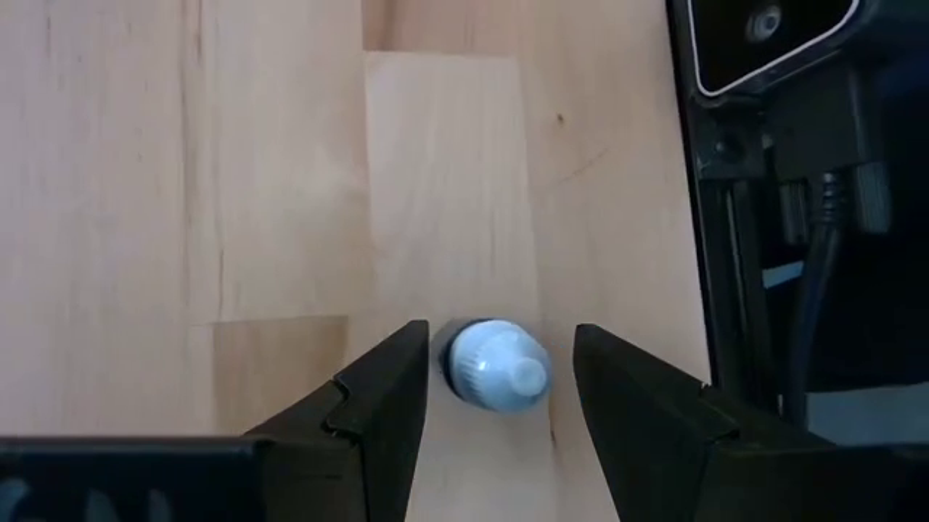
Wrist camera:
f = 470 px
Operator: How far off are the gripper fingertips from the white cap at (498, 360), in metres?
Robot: 0.007 metres.
